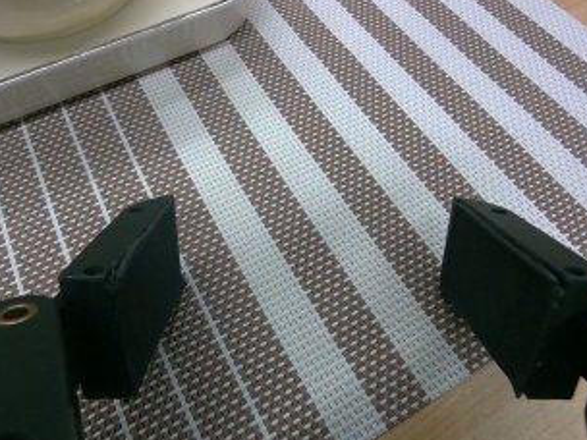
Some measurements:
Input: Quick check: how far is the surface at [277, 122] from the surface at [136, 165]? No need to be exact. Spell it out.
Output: four centimetres
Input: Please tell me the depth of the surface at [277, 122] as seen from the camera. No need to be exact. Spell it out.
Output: thirteen centimetres
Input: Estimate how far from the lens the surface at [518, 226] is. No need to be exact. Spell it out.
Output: eight centimetres
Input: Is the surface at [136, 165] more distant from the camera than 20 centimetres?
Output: no
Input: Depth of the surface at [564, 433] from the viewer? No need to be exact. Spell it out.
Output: nine centimetres
